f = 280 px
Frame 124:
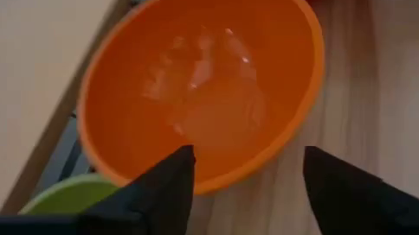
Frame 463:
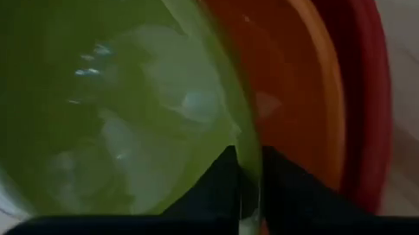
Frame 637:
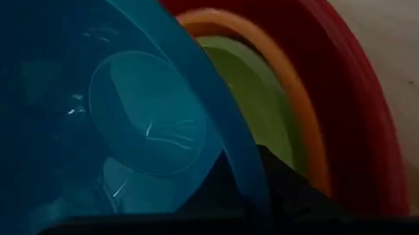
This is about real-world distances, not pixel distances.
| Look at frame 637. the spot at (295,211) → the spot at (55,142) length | 5 inches. |
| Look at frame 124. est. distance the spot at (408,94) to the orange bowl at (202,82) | 8 inches. |
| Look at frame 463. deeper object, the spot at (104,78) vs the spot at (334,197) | The spot at (104,78). |
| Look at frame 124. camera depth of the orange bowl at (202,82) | 12 inches. |
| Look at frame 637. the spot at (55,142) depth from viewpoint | 6 inches. |
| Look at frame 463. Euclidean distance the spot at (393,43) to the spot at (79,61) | 7 inches. |
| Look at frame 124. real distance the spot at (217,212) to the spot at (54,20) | 15 inches. |
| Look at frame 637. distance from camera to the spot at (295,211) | 2 inches. |
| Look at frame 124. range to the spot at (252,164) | 7 inches. |
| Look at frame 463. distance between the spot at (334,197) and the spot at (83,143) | 5 inches. |
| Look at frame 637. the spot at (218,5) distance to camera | 6 inches. |
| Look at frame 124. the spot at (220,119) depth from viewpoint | 12 inches. |
